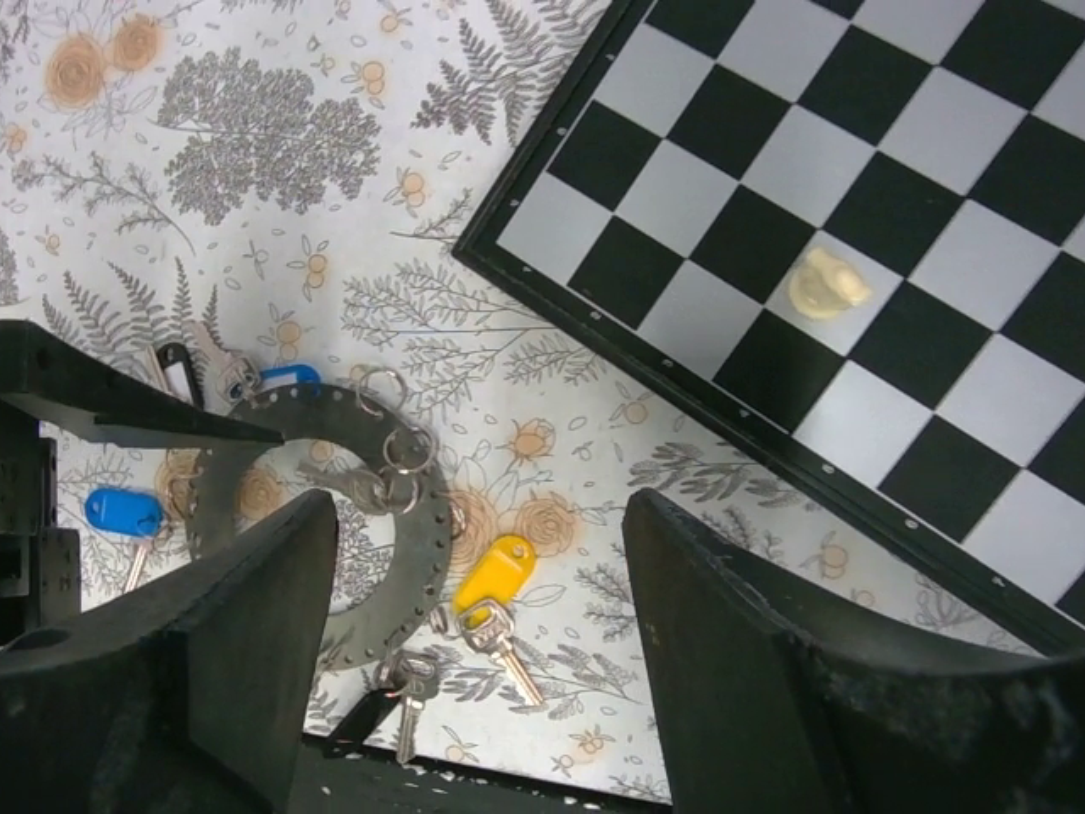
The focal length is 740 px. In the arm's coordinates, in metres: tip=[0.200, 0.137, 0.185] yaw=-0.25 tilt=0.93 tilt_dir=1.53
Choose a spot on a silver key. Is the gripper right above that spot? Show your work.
Silver key: pixel (489, 635)
Spot straight below the gripper: (597, 466)
Offset right in the picture ≈ -0.049 m
Offset up in the picture ≈ -0.078 m
Picture right, in the arm's axes = (cos(yaw), sin(yaw)) = (cos(-0.25), sin(-0.25)) = (0.969, -0.247)
Picture up, in the arm's axes = (-sin(yaw), cos(yaw)) = (0.247, 0.969)
Move = offset right × picture right + offset up × picture up = -0.049 × (0.969, -0.247) + (-0.078) × (0.247, 0.969) = (-0.067, -0.063) m
Goal = tip + move = (0.200, 0.137) + (-0.067, -0.063) = (0.133, 0.074) m
Length of the move = √((-0.067)² + (-0.063)²) = 0.092 m
Lined up (within 0.02 m)? 0.092 ≥ 0.02, so no
